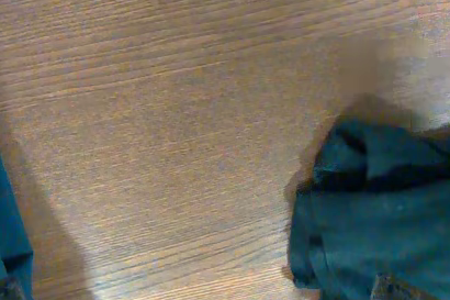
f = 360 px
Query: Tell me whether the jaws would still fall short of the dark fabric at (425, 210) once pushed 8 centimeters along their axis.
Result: yes
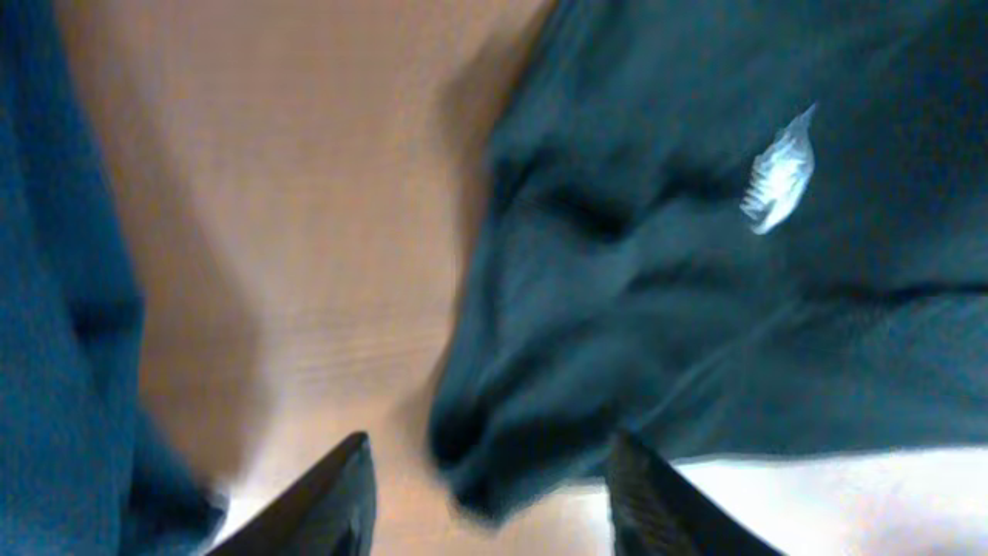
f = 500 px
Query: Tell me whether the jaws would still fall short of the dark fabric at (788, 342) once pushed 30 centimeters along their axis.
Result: no
